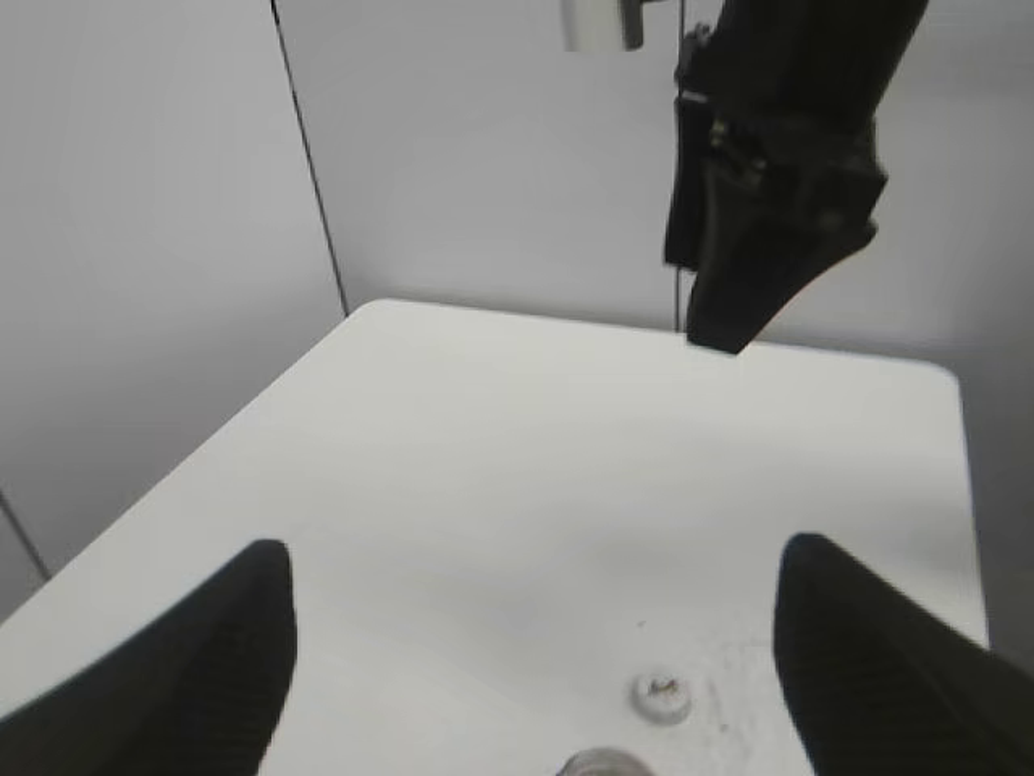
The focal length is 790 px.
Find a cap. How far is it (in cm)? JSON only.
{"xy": [658, 695], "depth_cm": 43.9}
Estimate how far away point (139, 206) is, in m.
0.674
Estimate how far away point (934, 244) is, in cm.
64.6
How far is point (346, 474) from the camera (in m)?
0.635
